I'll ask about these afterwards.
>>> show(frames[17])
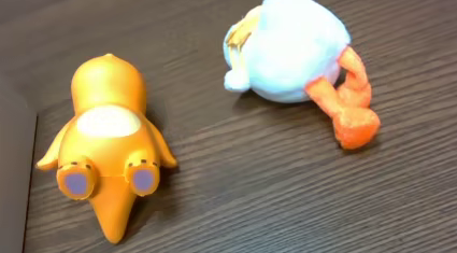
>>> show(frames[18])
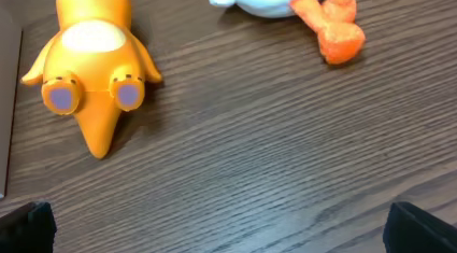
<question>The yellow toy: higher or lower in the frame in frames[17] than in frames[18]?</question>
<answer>Lower</answer>
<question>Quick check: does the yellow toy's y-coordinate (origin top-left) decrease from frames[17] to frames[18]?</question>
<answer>Yes</answer>
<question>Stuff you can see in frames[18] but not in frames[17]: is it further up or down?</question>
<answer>Down</answer>
